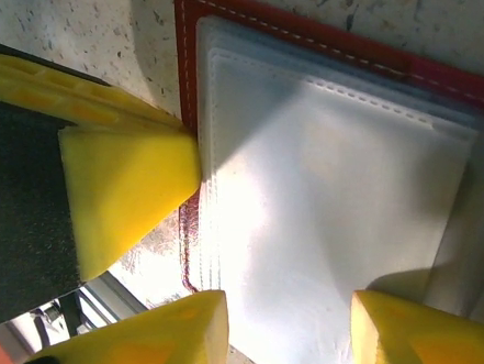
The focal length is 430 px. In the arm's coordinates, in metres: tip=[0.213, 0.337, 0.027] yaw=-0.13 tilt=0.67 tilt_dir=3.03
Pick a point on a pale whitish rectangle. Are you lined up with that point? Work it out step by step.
Pale whitish rectangle: pixel (337, 202)
Spot straight below the gripper: (315, 286)
Error right in the image ≈ 0.005 m
Error up in the image ≈ 0.026 m
Image right, in the arm's axes = (cos(yaw), sin(yaw)) = (cos(-0.13), sin(-0.13)) = (0.992, -0.130)
Image up, in the arm's axes = (-sin(yaw), cos(yaw)) = (0.130, 0.992)
Move = error right × image right + error up × image up = 0.005 × (0.992, -0.130) + 0.026 × (0.130, 0.992) = (0.008, 0.025) m
Target = tip + move = (0.213, 0.337) + (0.008, 0.025) = (0.221, 0.362) m
Distance to move = √(0.008² + 0.025²) = 0.026 m
Lined up (within 0.02 m)? 0.026 ≥ 0.02, so no
